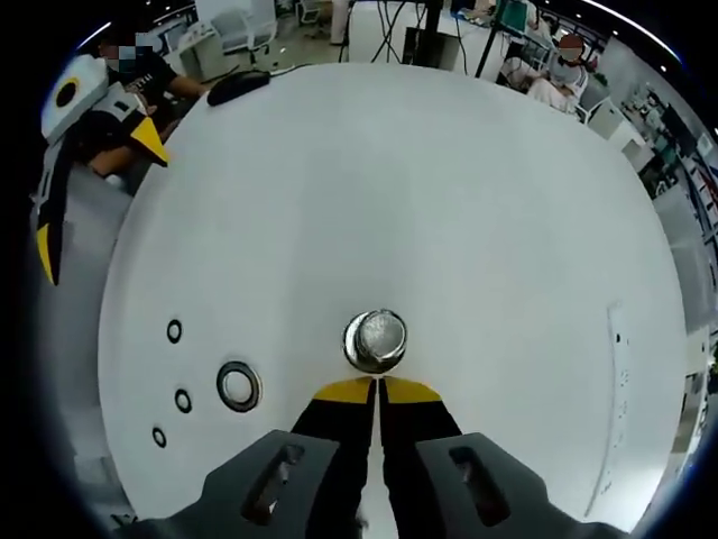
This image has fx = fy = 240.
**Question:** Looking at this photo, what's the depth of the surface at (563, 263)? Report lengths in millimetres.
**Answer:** ~167 millimetres.

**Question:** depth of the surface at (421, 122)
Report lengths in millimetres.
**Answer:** ~222 millimetres.

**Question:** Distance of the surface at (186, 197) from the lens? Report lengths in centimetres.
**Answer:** ~18.1 centimetres.

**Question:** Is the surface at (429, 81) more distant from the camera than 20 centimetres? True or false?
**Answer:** True.

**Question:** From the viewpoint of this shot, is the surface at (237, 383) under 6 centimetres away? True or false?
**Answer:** False.

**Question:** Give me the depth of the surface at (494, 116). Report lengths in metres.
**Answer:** ~0.245 metres.

